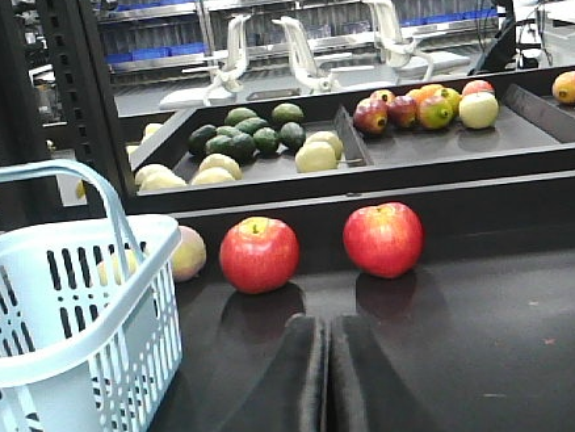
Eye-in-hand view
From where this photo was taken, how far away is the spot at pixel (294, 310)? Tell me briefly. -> 755mm from the camera.
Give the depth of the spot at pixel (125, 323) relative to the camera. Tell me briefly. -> Somewhere near 525mm.
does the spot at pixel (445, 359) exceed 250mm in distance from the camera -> yes
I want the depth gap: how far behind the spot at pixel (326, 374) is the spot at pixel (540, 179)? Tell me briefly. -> About 753mm.
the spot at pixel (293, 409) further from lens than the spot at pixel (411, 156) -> no
